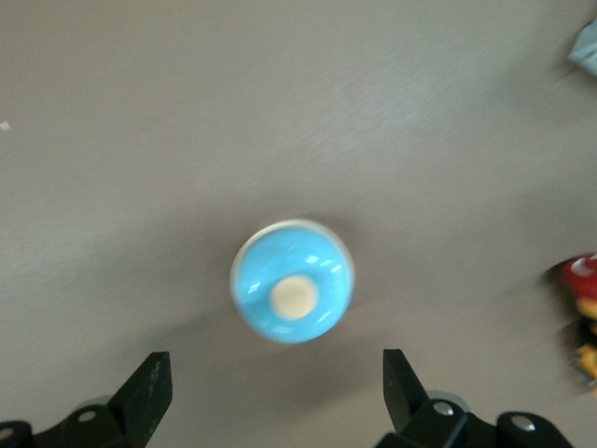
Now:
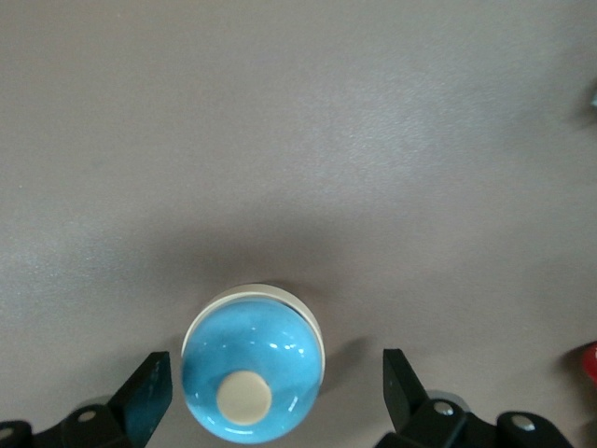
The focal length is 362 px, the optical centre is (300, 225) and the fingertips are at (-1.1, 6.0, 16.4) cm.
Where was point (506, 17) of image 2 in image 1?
out of view
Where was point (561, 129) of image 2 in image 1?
[543, 80]
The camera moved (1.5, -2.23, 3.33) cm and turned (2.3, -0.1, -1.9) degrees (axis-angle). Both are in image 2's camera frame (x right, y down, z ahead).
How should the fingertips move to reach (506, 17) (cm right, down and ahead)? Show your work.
Match in image 1: out of view, so can't triangulate
Estimated depth: about 15.6 cm
Right of the camera: about 9.0 cm
Down from the camera: about -9.1 cm
From the fingertips = (right, down, depth) - fingertips = (9.0, -9.1, 15.6) - (-1.1, 6.0, 16.4) = (10.1, -15.1, -0.8) cm
Between the fingers? no
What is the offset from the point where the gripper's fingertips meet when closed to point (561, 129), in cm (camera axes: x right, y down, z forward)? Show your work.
Match in image 1: (543, 80)
Lens distortion: small
Without the rotation = (543, 80) rotated by (-2.3, 0.1, 1.9) degrees = (545, 104)
Shift in y = 104 - 129 = -25 px
Pixels from centre = 104 - 225 = -121 px
Depth = (focal length * move down - pixels from centre * move ahead) / shift = (362 * (-2.23) - (-121) * 3.33) / (-25) = (-807.26 - (-402.93)) / (-25) = -404.33 / (-25) = 16.2 cm
Right of the camera: about 11.8 cm
Down from the camera: about -4.4 cm
From the fingertips = (right, down, depth) - fingertips = (11.8, -4.4, 16.2) - (-1.1, 6.0, 16.4) = (12.9, -10.4, -0.2) cm
Between the fingers? no
